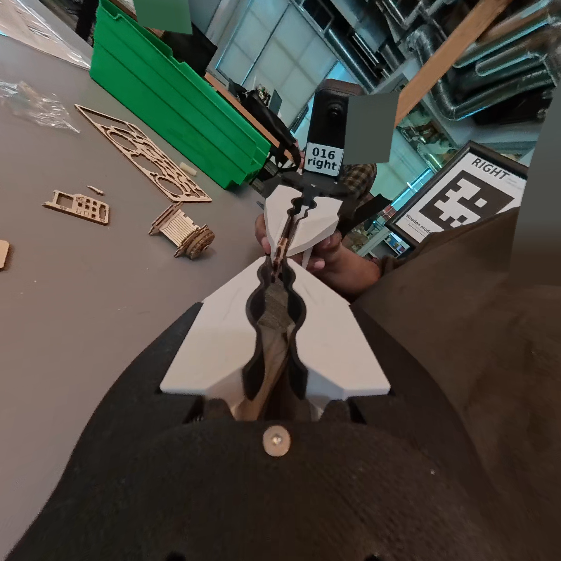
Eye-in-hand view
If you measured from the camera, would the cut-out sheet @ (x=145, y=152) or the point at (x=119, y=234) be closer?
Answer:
The point at (x=119, y=234), by the look of it.
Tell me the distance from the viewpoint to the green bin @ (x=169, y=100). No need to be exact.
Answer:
Close to 38 cm.
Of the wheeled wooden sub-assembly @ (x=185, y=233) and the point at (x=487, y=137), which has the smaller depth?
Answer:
That's the wheeled wooden sub-assembly @ (x=185, y=233).
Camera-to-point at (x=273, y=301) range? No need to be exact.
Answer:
It's roughly 29 cm from the lens.
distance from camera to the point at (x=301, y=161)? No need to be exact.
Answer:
It's about 152 cm away.
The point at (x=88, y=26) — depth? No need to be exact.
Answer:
Looks like 206 cm.
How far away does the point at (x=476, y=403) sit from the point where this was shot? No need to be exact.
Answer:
Estimated at 16 cm.
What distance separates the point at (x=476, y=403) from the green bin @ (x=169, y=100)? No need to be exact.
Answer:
Approximately 53 cm.
